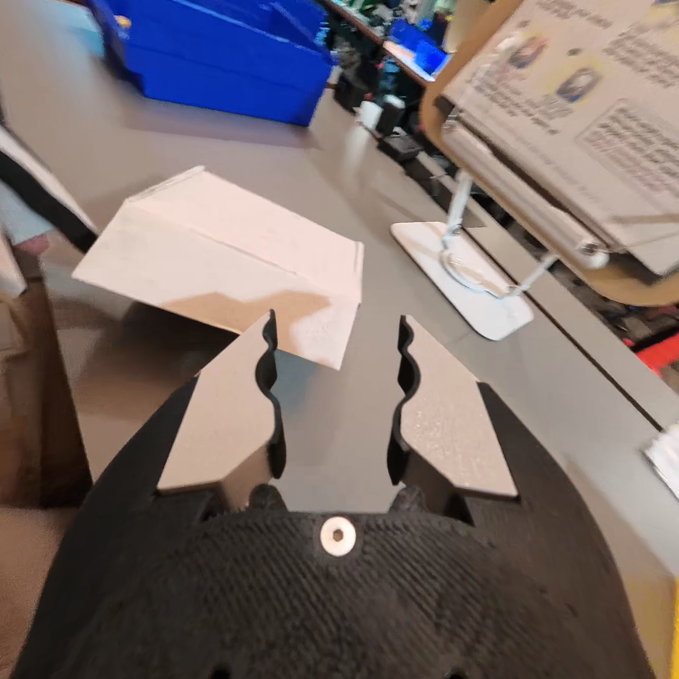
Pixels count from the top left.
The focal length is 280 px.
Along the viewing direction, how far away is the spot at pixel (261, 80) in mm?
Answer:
414
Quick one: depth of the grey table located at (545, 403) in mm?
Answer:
333
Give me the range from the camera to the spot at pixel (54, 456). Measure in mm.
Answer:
244
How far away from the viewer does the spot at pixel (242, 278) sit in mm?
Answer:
166
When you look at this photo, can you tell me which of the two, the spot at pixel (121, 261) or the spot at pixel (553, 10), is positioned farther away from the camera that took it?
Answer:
spot at pixel (553, 10)
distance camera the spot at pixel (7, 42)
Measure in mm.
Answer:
319
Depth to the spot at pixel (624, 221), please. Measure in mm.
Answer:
242
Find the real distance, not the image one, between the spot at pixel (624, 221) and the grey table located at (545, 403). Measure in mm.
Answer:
198
